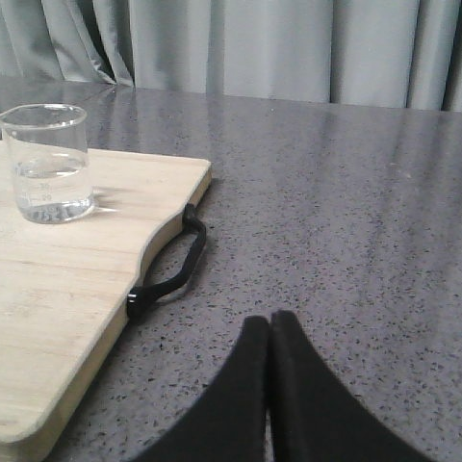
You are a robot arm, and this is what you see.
1. Current distance from fingertips to the wooden board seen at (x=44, y=288), in centimetres?
16.2 cm.
2. what's the side-to-side gap from the fingers to the black handle seen at (x=141, y=297)
(Unit: centimetres)
Estimate: 6.3 cm left.
3. Along the approach direction, how far is the black handle seen at (x=141, y=297) past the fingertips, in centimetres?
I'd say 10.4 cm.
